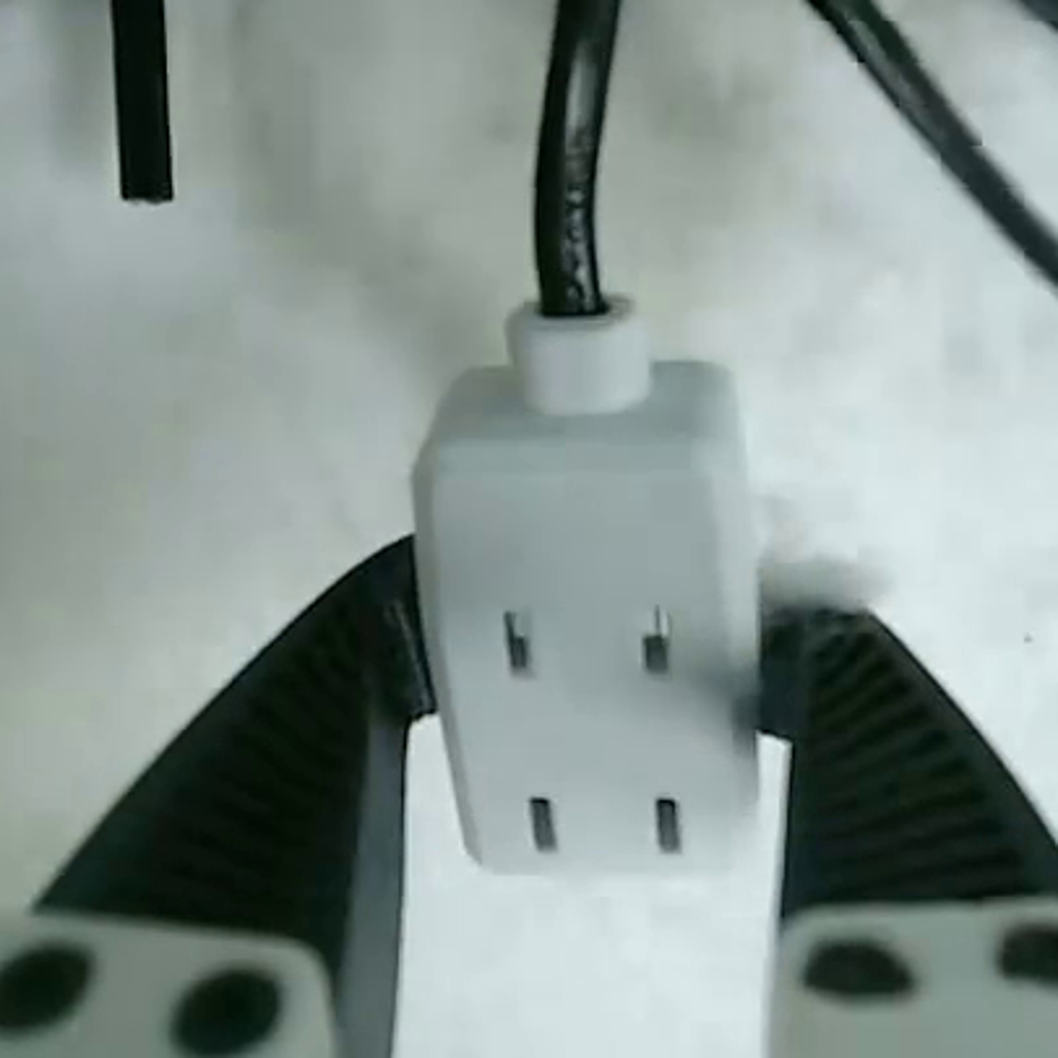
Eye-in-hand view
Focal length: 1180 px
Operator: I'm curious how wide the white plug at (587, 556) is.
Robot: Somewhere near 3 cm.
